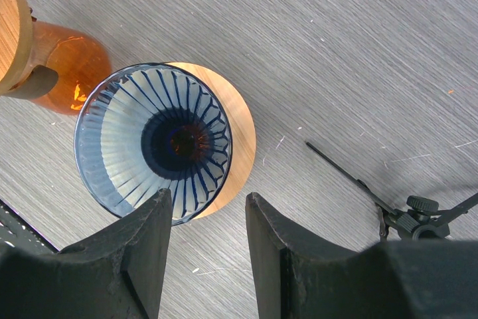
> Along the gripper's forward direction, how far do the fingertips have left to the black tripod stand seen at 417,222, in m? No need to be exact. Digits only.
0.03
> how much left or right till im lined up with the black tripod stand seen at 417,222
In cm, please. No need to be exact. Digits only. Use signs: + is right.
+17
